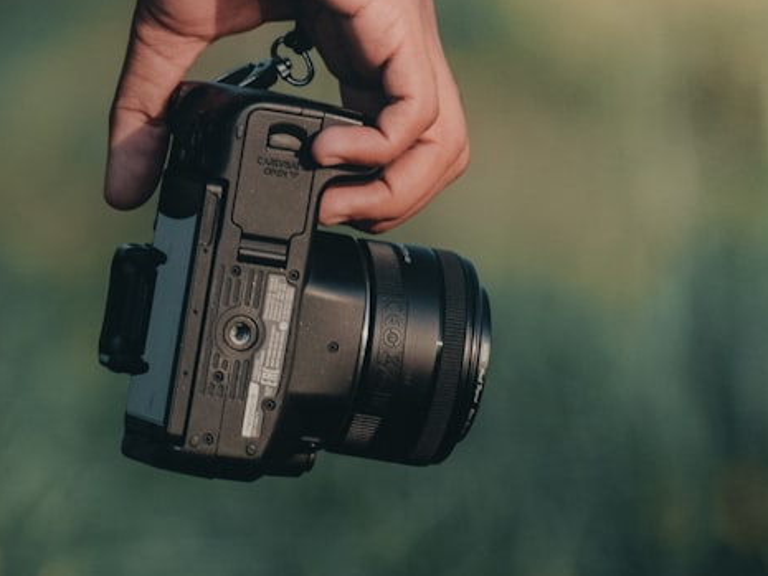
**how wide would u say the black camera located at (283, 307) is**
It measures about 126 mm.

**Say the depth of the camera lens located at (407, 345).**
It's 776 mm away.

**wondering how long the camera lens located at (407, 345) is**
Approximately 69 mm.

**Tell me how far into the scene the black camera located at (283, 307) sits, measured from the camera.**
Close to 747 mm.

